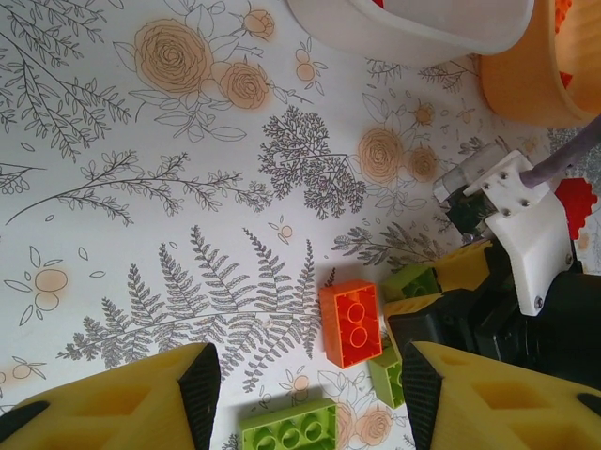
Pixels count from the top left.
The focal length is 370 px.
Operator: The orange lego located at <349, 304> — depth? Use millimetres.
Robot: Close to 228 millimetres.
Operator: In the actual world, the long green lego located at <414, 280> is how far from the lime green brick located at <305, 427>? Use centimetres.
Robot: Looks like 12.1 centimetres.
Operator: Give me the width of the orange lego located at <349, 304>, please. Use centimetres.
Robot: Maybe 3.5 centimetres.
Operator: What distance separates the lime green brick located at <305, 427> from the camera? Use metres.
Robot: Roughly 0.227 metres from the viewpoint.
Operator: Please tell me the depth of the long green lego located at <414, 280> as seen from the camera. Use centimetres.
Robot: The depth is 25.9 centimetres.
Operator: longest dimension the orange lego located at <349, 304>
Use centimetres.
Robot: around 5.1 centimetres
